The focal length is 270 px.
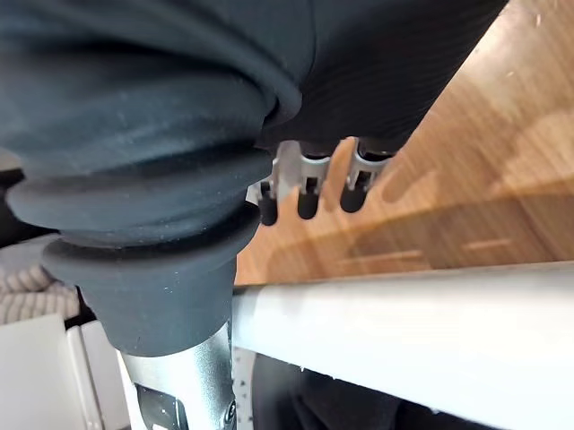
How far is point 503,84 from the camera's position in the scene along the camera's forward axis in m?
0.159

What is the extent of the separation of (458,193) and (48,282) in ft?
4.124

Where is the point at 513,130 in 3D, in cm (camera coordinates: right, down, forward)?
(13.7, -5.7, 15.9)

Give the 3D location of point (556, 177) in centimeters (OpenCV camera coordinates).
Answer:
(15.3, -2.7, 14.8)

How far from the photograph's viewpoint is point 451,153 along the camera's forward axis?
0.598ft

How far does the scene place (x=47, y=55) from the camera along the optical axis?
3.4 cm

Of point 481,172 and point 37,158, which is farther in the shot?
point 481,172

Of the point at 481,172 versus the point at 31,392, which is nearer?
the point at 481,172

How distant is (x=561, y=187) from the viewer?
0.147 meters

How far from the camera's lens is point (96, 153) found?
43 millimetres

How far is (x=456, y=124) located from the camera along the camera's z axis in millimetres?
178

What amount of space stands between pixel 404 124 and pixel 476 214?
0.123 m

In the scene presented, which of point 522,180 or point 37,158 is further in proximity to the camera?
point 522,180

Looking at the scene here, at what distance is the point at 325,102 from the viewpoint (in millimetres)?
77

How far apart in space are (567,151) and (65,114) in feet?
0.705

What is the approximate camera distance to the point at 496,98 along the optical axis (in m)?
0.162

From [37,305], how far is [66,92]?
1184mm

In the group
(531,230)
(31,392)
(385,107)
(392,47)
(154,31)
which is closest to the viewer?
(154,31)

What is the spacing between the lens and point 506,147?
16.2cm

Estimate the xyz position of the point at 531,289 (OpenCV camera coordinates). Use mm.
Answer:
(58, 15, 63)

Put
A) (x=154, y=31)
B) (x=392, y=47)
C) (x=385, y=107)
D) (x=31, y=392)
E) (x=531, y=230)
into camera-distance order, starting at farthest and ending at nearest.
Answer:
(x=31, y=392), (x=531, y=230), (x=385, y=107), (x=392, y=47), (x=154, y=31)

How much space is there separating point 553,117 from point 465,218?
7.0 cm

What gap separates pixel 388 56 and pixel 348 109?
0.067ft
